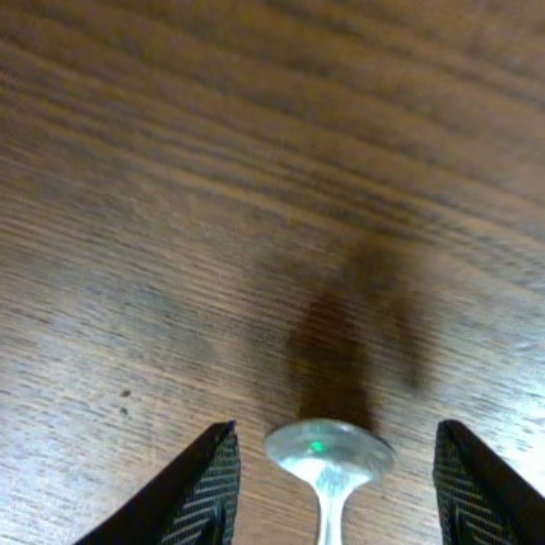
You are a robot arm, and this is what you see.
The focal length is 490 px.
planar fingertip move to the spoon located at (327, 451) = left by 0.002 m / down by 0.009 m
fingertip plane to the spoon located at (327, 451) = 0.007 m
